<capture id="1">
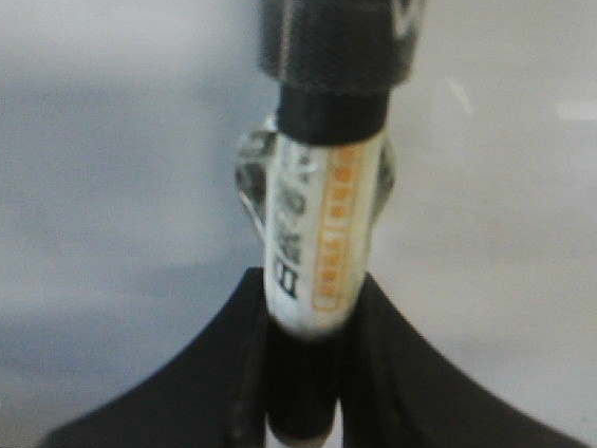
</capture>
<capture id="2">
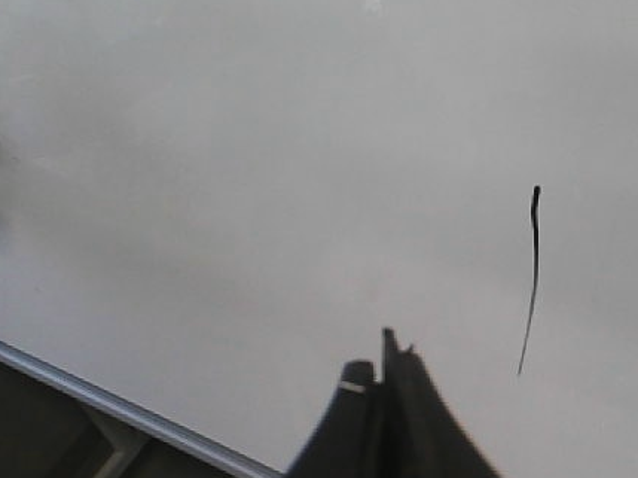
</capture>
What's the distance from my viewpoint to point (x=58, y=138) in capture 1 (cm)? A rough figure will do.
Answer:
11 cm
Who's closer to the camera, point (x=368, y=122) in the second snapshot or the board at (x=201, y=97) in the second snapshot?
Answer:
point (x=368, y=122) in the second snapshot
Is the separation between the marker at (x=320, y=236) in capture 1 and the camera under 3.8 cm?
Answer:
no
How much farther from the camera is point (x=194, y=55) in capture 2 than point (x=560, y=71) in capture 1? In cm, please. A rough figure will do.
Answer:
35 cm
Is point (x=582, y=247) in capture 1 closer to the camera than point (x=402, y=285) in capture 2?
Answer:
yes
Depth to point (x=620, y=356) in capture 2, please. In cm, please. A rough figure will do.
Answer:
33 cm
